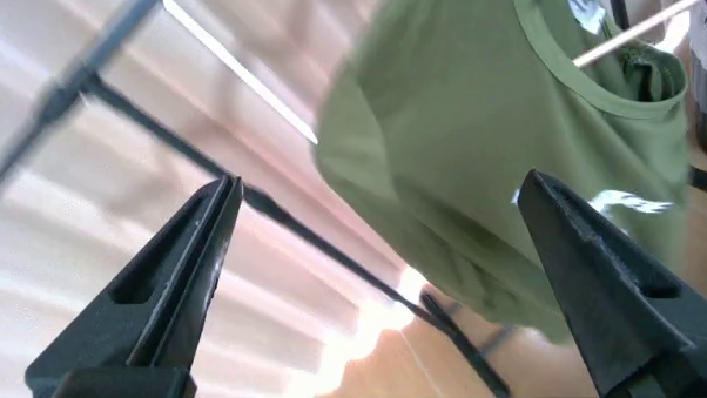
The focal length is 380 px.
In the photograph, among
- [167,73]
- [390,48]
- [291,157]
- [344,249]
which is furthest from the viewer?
[344,249]

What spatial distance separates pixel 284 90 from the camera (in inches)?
30.85

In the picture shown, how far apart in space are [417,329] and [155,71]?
102.7cm

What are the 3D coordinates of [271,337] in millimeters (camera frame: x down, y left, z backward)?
(439, 260, -1202)

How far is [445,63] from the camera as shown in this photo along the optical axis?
0.26 m

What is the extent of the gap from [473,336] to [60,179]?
107.8 centimetres

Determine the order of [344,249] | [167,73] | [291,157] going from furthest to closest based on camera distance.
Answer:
[344,249] > [291,157] > [167,73]

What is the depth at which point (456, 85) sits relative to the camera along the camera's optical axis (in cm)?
26.2

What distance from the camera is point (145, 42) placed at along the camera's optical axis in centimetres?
65.5

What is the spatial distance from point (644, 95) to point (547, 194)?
309mm

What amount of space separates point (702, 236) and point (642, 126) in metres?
0.81

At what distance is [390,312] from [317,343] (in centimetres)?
27.5

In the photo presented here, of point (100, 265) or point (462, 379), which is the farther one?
point (462, 379)

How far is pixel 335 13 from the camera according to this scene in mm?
753

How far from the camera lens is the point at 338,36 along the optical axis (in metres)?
0.78

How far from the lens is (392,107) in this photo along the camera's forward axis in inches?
10.71

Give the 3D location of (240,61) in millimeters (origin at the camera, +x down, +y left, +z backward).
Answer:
(-260, 215, -721)

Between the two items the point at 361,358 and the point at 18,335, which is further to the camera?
the point at 361,358

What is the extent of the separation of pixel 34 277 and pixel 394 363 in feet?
3.22

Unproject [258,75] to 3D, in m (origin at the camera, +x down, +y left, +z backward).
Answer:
(-0.242, 0.186, -0.748)

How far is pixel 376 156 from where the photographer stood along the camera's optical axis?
314mm

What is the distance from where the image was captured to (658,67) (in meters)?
0.34

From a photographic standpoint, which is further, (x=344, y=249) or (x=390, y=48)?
(x=344, y=249)
